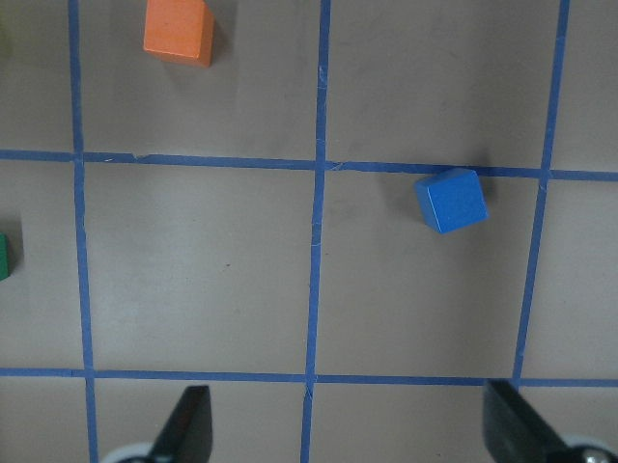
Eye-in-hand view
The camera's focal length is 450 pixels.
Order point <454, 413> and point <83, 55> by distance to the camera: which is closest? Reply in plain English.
In the depth comparison of point <454, 413> and point <83, 55>, the closer one is point <83, 55>.

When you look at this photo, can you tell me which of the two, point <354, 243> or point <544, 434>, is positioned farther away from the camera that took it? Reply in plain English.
Of point <354, 243> and point <544, 434>, the camera is farther from point <354, 243>.

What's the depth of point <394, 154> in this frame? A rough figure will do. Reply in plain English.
Point <394, 154> is at a depth of 47 centimetres.

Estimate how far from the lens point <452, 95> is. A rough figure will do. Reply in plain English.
In camera coordinates, point <452, 95> has a depth of 46 centimetres.

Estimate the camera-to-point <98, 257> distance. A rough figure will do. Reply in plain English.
The camera is separated from point <98, 257> by 48 centimetres.

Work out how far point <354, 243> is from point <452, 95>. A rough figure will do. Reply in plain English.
A string stretched from point <354, 243> to point <452, 95> would measure 18 centimetres.

